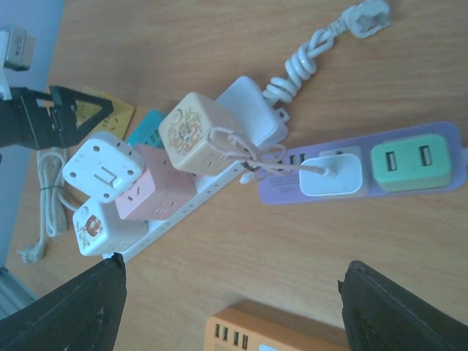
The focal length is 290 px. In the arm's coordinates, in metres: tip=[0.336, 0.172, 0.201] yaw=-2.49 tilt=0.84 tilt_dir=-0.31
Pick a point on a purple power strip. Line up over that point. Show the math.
Purple power strip: at (276, 190)
Going straight down, the gripper lands at: (351, 248)
Error right in the image ≈ -0.055 m
Error up in the image ≈ 0.052 m
Image right, in the arm's axes = (cos(yaw), sin(yaw)) = (cos(-2.49), sin(-2.49)) = (-0.795, -0.606)
Image up, in the arm's axes = (-sin(yaw), cos(yaw)) = (0.606, -0.795)
Move = error right × image right + error up × image up = -0.055 × (-0.795, -0.606) + 0.052 × (0.606, -0.795) = (0.075, -0.008) m
New position = tip + move = (0.336, 0.172) + (0.075, -0.008) = (0.411, 0.164) m
Distance to move = √(0.075² + (-0.008)²) = 0.075 m
Lined up already (within 0.02 m)? 0.075 ≥ 0.02, so no
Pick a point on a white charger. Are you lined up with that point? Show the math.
White charger: at (106, 166)
Going straight down, the gripper lands at: (351, 248)
Error right in the image ≈ -0.180 m
Error up in the image ≈ 0.073 m
Image right, in the arm's axes = (cos(yaw), sin(yaw)) = (cos(-2.49), sin(-2.49)) = (-0.795, -0.606)
Image up, in the arm's axes = (-sin(yaw), cos(yaw)) = (0.606, -0.795)
Move = error right × image right + error up × image up = -0.180 × (-0.795, -0.606) + 0.073 × (0.606, -0.795) = (0.187, 0.051) m
New position = tip + move = (0.336, 0.172) + (0.187, 0.051) = (0.523, 0.223) m
Distance to move = √(0.187² + 0.051²) = 0.194 m
Lined up (within 0.02 m)? 0.194 ≥ 0.02, so no
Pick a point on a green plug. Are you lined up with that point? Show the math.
Green plug: at (412, 164)
Going straight down, the gripper lands at: (351, 248)
Error right in the image ≈ 0.053 m
Error up in the image ≈ 0.054 m
Image right, in the arm's axes = (cos(yaw), sin(yaw)) = (cos(-2.49), sin(-2.49)) = (-0.795, -0.606)
Image up, in the arm's axes = (-sin(yaw), cos(yaw)) = (0.606, -0.795)
Move = error right × image right + error up × image up = 0.053 × (-0.795, -0.606) + 0.054 × (0.606, -0.795) = (-0.009, -0.075) m
New position = tip + move = (0.336, 0.172) + (-0.009, -0.075) = (0.327, 0.097) m
Distance to move = √((-0.009)² + (-0.075)²) = 0.076 m
Lined up (within 0.02 m)? 0.076 ≥ 0.02, so no
